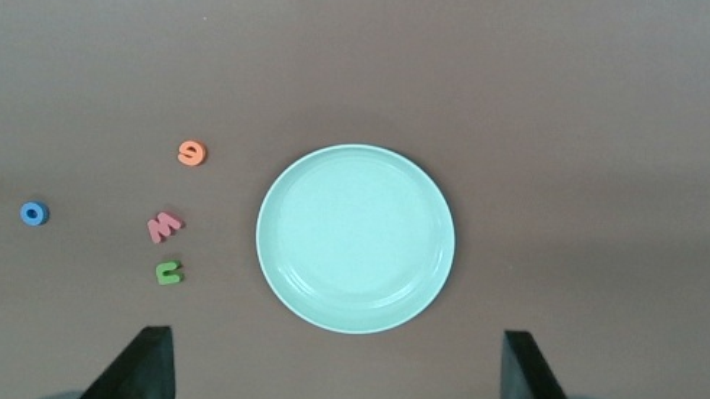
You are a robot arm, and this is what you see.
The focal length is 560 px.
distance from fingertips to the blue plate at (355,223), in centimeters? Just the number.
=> 41.2
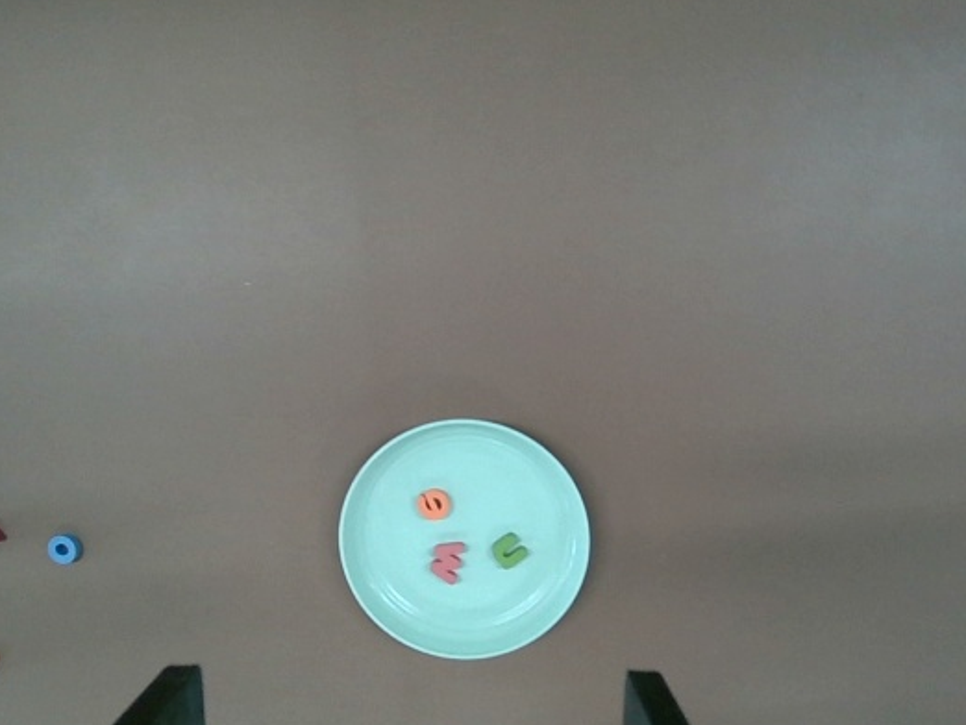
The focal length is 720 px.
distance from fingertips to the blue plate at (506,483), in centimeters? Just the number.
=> 41.3
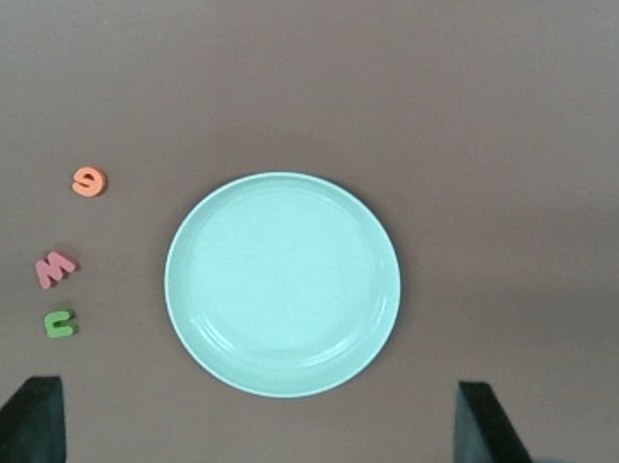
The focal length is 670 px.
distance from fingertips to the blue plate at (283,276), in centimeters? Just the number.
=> 41.7
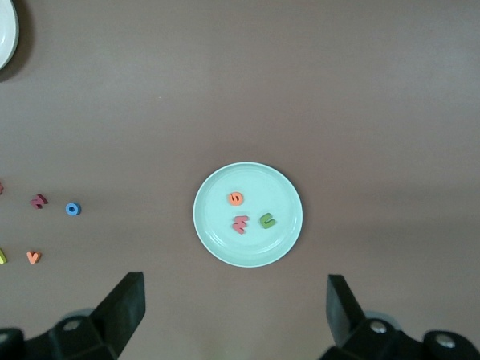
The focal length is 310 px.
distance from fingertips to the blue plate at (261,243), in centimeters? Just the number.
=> 43.3
